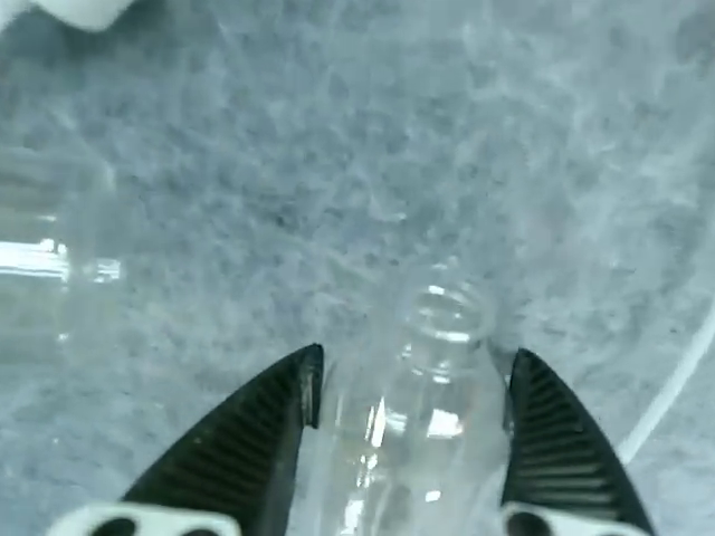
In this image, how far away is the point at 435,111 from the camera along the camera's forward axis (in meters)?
0.097

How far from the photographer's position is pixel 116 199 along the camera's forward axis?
113mm

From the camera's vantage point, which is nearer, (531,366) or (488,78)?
(488,78)

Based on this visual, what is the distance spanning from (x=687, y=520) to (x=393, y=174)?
0.140 m

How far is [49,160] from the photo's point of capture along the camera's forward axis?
0.360ft

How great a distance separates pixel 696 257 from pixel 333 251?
78 mm

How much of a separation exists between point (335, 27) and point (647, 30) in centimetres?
5.5

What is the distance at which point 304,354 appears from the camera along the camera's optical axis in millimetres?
122

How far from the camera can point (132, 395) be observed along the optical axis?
14.4 cm

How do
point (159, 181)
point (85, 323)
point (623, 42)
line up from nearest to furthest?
point (623, 42) < point (159, 181) < point (85, 323)

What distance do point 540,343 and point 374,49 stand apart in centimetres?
7.7

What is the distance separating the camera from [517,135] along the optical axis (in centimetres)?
9.8

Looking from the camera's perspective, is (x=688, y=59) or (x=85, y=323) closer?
(x=688, y=59)

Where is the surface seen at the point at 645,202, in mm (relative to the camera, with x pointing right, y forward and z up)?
(56, 103, 13)

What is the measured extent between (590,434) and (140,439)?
12.8cm

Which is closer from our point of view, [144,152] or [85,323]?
[144,152]

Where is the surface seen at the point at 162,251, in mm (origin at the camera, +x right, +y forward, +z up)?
(-49, 119, 4)

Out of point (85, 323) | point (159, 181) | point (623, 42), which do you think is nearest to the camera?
point (623, 42)

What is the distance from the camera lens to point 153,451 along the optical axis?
156 millimetres

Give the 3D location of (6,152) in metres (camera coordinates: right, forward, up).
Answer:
(-0.079, 0.109, 0.025)

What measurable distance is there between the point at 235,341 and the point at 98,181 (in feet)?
0.162

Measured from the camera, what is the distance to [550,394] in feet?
0.340

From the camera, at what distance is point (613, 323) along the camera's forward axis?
11.8 centimetres
